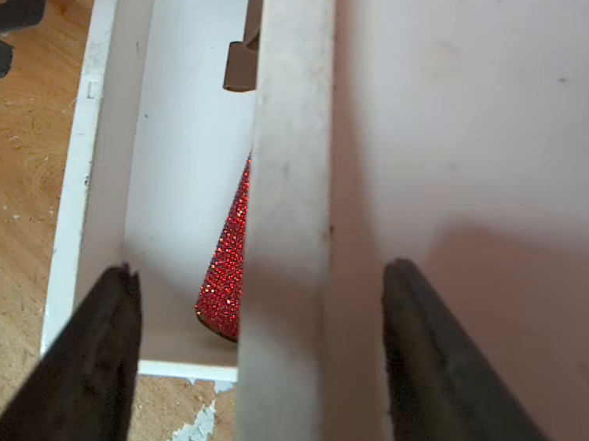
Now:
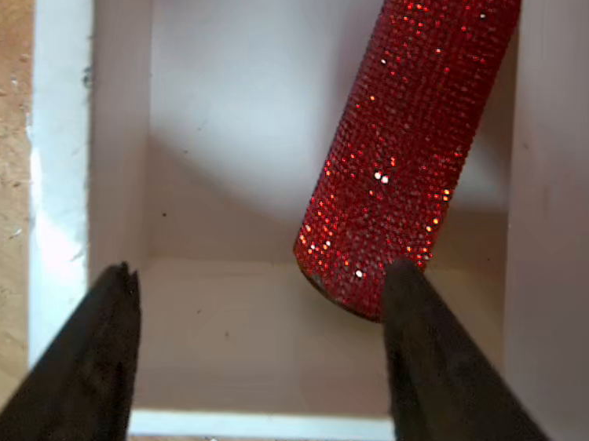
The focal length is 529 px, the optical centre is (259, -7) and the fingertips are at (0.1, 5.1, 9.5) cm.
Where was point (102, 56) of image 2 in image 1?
[96, 173]
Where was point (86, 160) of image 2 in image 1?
[82, 222]
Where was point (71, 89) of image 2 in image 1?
[77, 187]
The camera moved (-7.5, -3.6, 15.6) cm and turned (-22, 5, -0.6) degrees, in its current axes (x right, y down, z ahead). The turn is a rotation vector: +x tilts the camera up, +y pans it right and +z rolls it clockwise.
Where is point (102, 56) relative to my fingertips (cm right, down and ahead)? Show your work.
Match in image 1: (96, 173)
Lens distortion: small, but non-square pixels can throw off triangulation
Depth ≈ 13.1 cm
Right of the camera = (x − centre x) × depth / focal length = (102 − 259) × 13.1 / 529 = -3.9 cm
Down from the camera = (y − centre y) × depth / focal length = (56 − (-7)) × 13.1 / 529 = 1.6 cm
Offset = (right, down, depth) − fingertips = (-3.9, 1.6, 13.1) − (0.1, 5.1, 9.5) = (-4.0, -3.5, 3.6) cm
Is that point where the fingertips would close? no
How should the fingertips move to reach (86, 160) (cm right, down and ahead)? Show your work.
Match in image 1: (82, 222)
Lens distortion: small, but non-square pixels can throw off triangulation
Depth ≈ 12.2 cm
Right of the camera ≈ -4.0 cm
Down from the camera ≈ 3.6 cm
Offset = (right, down, depth) − fingertips = (-4.0, 3.6, 12.2) − (0.1, 5.1, 9.5) = (-4.1, -1.5, 2.7) cm
Is that point where the fingertips would close? no
